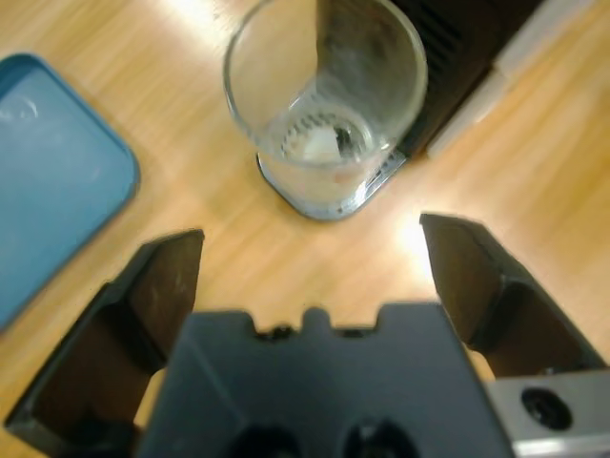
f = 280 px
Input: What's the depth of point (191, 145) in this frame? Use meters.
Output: about 0.214 m
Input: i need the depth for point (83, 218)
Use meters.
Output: about 0.209 m
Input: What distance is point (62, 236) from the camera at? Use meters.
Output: about 0.208 m
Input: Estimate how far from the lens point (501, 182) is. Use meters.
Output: about 0.204 m
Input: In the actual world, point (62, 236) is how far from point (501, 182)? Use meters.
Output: about 0.326 m
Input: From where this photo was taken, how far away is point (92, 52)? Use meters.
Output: about 0.223 m
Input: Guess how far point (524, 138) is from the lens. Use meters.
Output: about 0.207 m
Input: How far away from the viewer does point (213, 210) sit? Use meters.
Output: about 0.209 m
